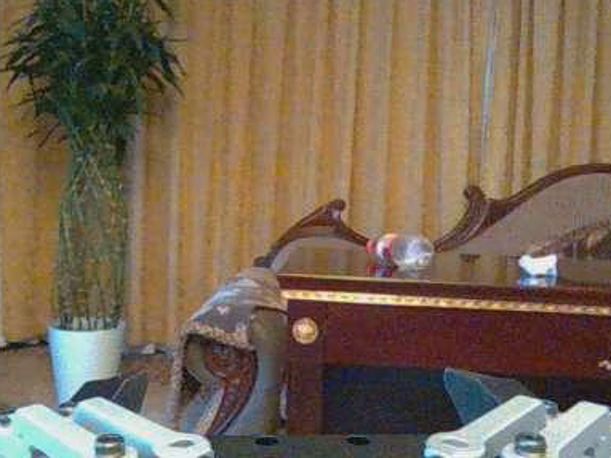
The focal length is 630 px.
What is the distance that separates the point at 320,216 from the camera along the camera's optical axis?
2617 millimetres

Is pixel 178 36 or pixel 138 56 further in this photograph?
pixel 178 36

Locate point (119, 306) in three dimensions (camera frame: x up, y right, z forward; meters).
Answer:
(-0.332, -0.797, 2.641)

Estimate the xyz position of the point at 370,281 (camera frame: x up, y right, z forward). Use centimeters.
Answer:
(-8.7, 10.7, 106.2)

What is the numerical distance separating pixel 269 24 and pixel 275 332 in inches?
73.07

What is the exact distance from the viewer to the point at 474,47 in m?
3.084

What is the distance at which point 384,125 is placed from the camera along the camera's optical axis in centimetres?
312.8

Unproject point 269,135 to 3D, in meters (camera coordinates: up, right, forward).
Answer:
(0.467, -0.183, 3.152)

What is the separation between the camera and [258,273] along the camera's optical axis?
8.165ft

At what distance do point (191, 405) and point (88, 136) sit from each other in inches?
48.33

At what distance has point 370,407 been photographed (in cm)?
142.6

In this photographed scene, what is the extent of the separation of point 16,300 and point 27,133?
0.880 meters

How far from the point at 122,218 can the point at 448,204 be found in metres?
1.561

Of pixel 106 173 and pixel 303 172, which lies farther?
pixel 303 172

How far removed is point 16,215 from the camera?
10.520ft

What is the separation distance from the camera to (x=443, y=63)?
10.146ft

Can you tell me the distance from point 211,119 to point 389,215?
1.011m

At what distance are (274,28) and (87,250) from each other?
1417mm

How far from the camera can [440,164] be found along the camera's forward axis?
3125 millimetres

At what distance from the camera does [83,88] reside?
95.01 inches

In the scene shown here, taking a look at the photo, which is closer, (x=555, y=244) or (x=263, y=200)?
(x=555, y=244)
